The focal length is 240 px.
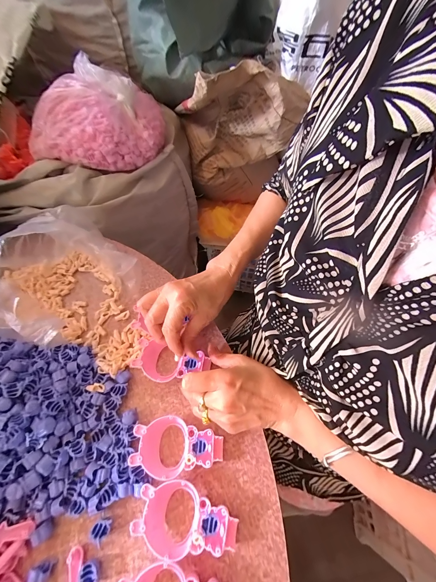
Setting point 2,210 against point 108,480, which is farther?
point 2,210

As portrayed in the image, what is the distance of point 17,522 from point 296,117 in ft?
2.759

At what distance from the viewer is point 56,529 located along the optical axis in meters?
0.255

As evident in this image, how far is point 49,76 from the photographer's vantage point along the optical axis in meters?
1.002

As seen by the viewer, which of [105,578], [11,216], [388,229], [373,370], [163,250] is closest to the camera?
[388,229]

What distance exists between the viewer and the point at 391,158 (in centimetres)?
13.9

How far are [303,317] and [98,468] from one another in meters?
0.284

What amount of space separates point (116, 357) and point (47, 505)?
163mm

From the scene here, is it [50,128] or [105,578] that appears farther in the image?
[50,128]

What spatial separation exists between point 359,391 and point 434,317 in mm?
85

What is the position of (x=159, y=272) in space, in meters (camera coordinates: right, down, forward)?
(-0.105, -0.034, 0.425)

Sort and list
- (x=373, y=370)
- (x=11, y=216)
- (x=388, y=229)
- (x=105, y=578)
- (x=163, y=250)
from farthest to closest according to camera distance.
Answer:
(x=163, y=250), (x=11, y=216), (x=105, y=578), (x=373, y=370), (x=388, y=229)

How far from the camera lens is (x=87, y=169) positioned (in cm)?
50.1

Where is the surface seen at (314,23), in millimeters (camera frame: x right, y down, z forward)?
(200, -552, 486)

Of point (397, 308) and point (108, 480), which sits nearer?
point (397, 308)

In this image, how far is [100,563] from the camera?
0.787 ft

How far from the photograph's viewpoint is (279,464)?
1.210 ft

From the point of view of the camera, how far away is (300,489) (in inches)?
14.83

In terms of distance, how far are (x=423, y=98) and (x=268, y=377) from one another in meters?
0.251

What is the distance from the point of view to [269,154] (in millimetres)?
689

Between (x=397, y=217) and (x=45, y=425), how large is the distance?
38.2cm

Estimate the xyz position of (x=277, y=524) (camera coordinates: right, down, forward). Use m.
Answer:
(0.063, 0.249, 0.251)

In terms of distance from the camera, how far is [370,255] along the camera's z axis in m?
0.151
